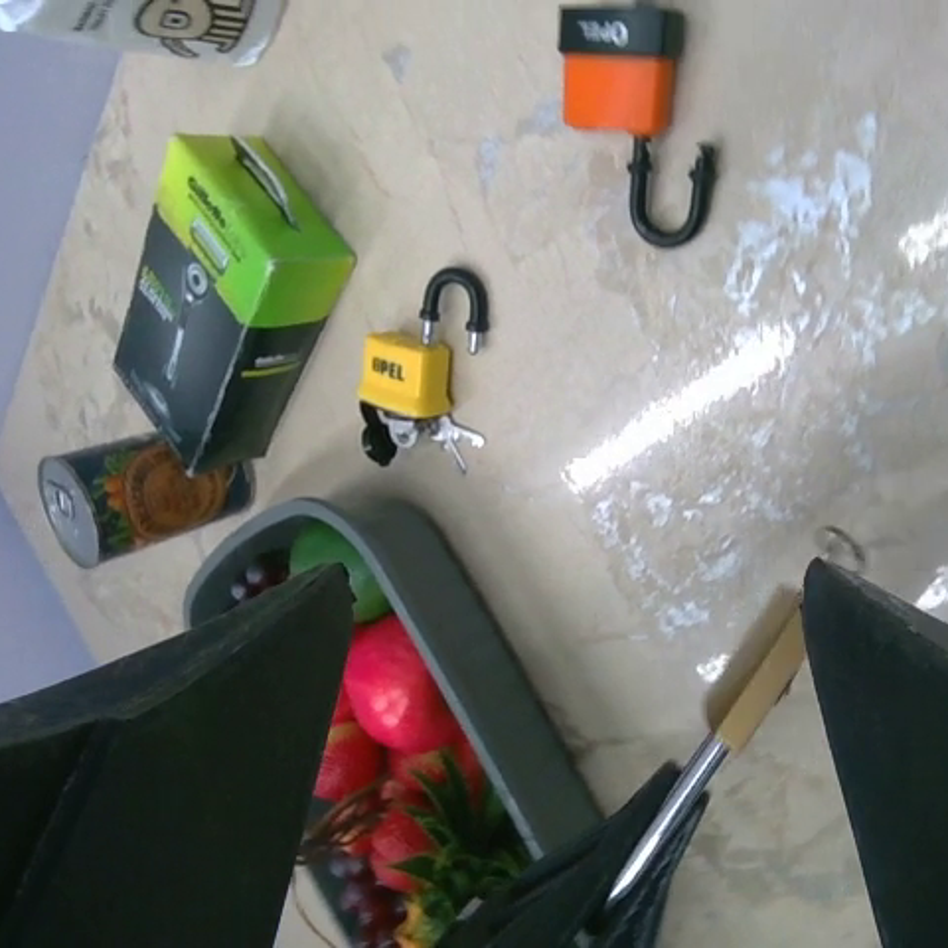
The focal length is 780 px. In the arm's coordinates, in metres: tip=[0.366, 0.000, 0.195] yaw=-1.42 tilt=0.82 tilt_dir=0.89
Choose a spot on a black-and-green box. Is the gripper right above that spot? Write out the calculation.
Black-and-green box: pixel (241, 277)
Where the gripper would land: (866, 413)
Offset right in the picture: about -0.304 m
Offset up in the picture: about 0.044 m
Picture right, in the arm's axes = (cos(yaw), sin(yaw)) = (cos(-1.42), sin(-1.42)) = (0.150, -0.989)
Picture up, in the arm's axes = (-sin(yaw), cos(yaw)) = (0.989, 0.150)
Move = offset right * picture right + offset up * picture up = -0.304 * (0.150, -0.989) + 0.044 * (0.989, 0.150) = (-0.002, 0.307) m
Target = tip + move = (0.366, 0.000) + (-0.002, 0.307) = (0.364, 0.307) m
Length of the move = sqrt((-0.002)^2 + 0.307^2) = 0.307 m
Lined up (within 0.02 m)? 0.307 >= 0.02, so no
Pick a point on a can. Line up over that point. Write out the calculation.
Can: pixel (119, 498)
Where the gripper would land: (866, 413)
Offset right in the picture: about -0.411 m
Offset up in the picture: about -0.087 m
Picture right, in the arm's axes = (cos(yaw), sin(yaw)) = (cos(-1.42), sin(-1.42)) = (0.150, -0.989)
Picture up, in the arm's axes = (-sin(yaw), cos(yaw)) = (0.989, 0.150)
Move = offset right * picture right + offset up * picture up = -0.411 * (0.150, -0.989) + (-0.087) * (0.989, 0.150) = (-0.148, 0.393) m
Target = tip + move = (0.366, 0.000) + (-0.148, 0.393) = (0.218, 0.393) m
Length of the move = sqrt((-0.148)^2 + 0.393^2) = 0.420 m
Already lined up (within 0.02 m)? 0.420 >= 0.02, so no
